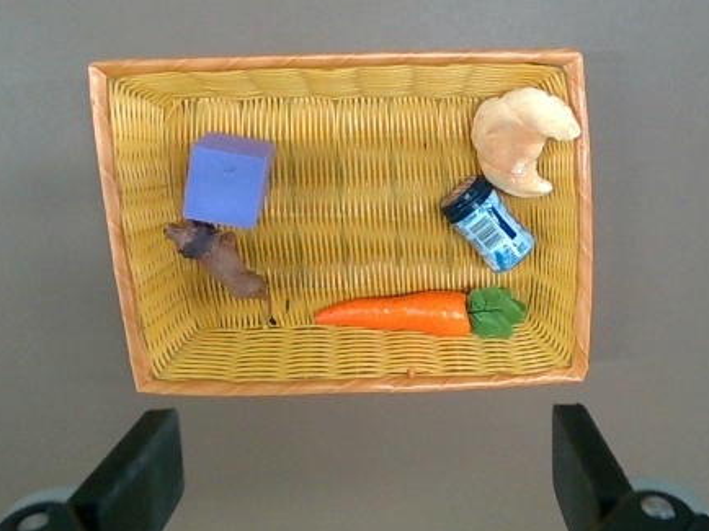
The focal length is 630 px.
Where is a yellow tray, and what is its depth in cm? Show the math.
Location: (368, 126)
Endpoints: (110, 229), (590, 216)
Size in pixels = √((590 − 110)² + (229 − 216)²) = 480 px
Real size ≈ 39.6 cm
Distance from the camera = focal length × real size / size in pixels = 630 × 39.6 / 480 = 52.0 cm
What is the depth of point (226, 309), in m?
0.59
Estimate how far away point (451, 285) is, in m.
0.59
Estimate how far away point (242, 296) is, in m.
0.55
